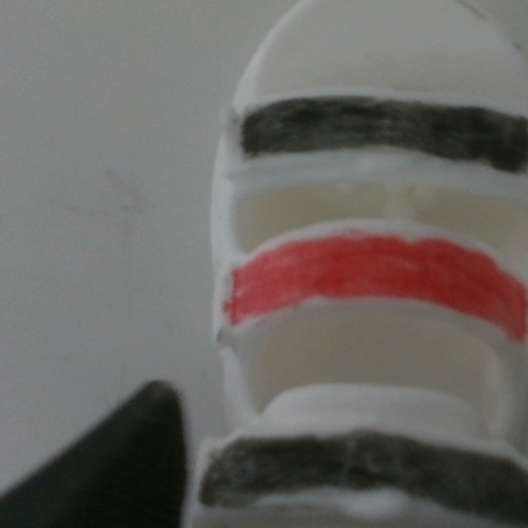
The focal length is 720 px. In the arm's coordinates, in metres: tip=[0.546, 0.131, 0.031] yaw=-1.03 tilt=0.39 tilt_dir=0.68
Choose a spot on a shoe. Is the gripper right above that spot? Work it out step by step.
Shoe: pixel (380, 275)
Spot straight below the gripper: (390, 431)
Offset right in the picture ≈ -0.001 m
Offset up in the picture ≈ 0.026 m
Picture right, in the arm's axes = (cos(yaw), sin(yaw)) = (cos(-1.03), sin(-1.03)) = (0.515, -0.857)
Picture up, in the arm's axes = (-sin(yaw), cos(yaw)) = (0.857, 0.515)
Move = offset right × picture right + offset up × picture up = -0.001 × (0.515, -0.857) + 0.026 × (0.857, 0.515) = (0.022, 0.014) m
Goal = tip + move = (0.546, 0.131) + (0.022, 0.014) = (0.568, 0.145) m
Distance to move = √(0.022² + 0.014²) = 0.026 m
Lined up (within 0.02 m)? 0.026 ≥ 0.02, so no
